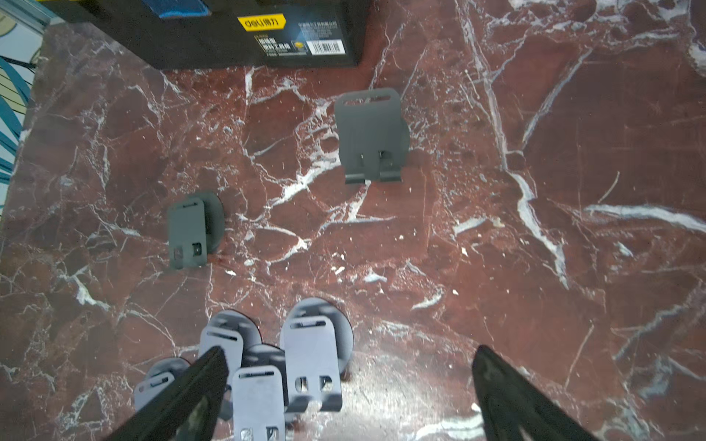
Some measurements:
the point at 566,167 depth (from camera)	25.0 cm
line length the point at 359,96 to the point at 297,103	14.7 cm
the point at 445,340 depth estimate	25.2 cm
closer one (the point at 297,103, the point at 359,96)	the point at 359,96
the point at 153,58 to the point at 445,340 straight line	51.7 cm
